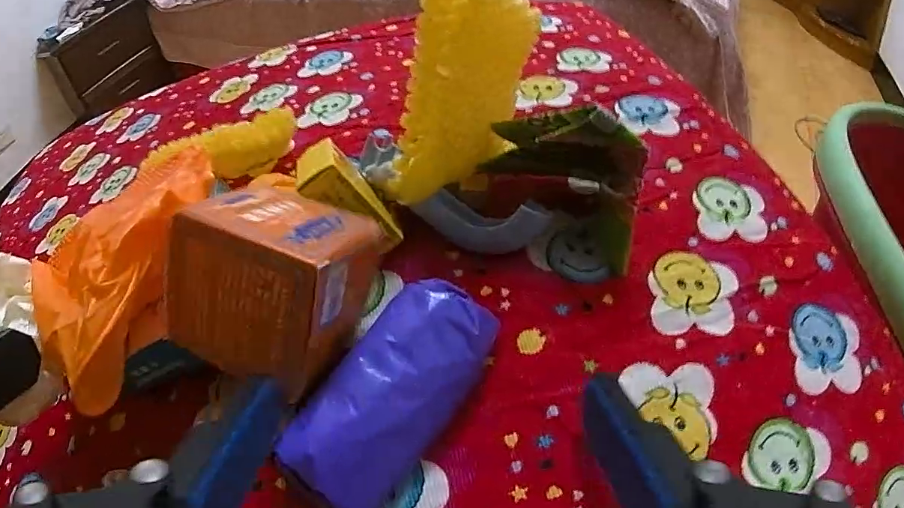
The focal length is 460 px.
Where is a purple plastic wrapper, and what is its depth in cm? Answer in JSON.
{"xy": [399, 386], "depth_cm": 11.8}
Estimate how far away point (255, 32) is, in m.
1.131
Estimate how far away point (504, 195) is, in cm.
18.5
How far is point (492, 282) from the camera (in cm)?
16.2
